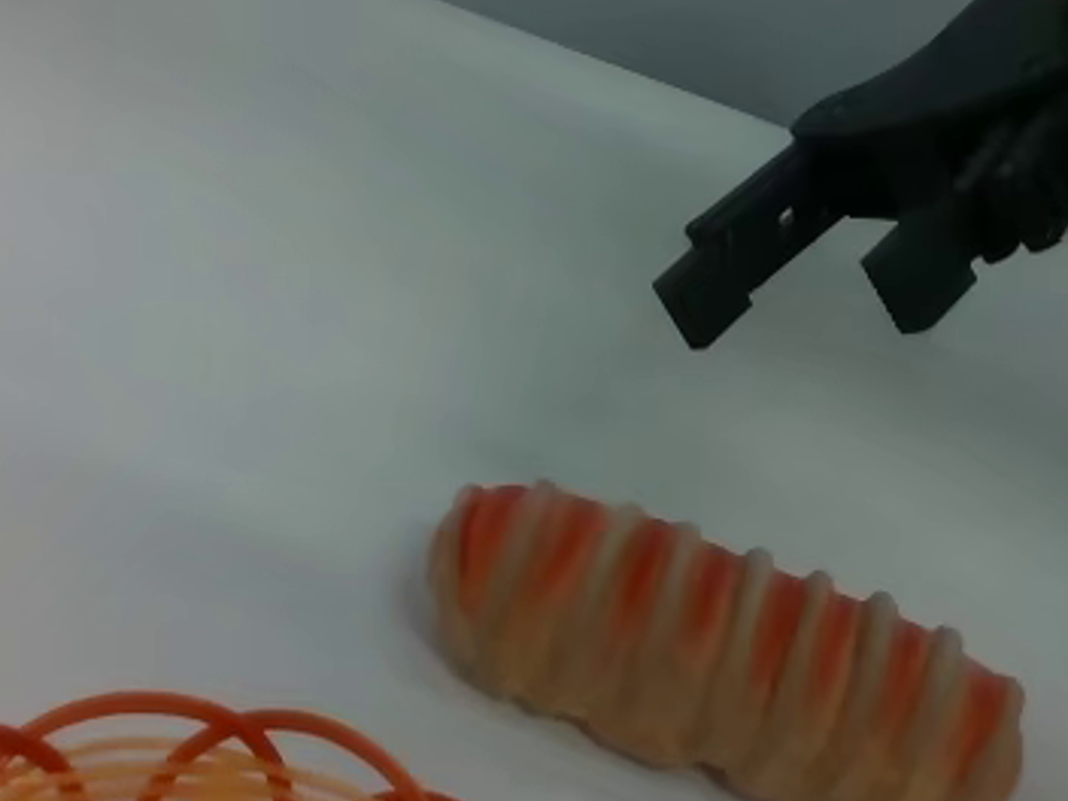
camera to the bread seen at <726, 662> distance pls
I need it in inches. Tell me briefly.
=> The camera sees the bread seen at <726, 662> at a depth of 15.8 in.
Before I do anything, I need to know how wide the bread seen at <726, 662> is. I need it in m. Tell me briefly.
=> The width of the bread seen at <726, 662> is 0.053 m.
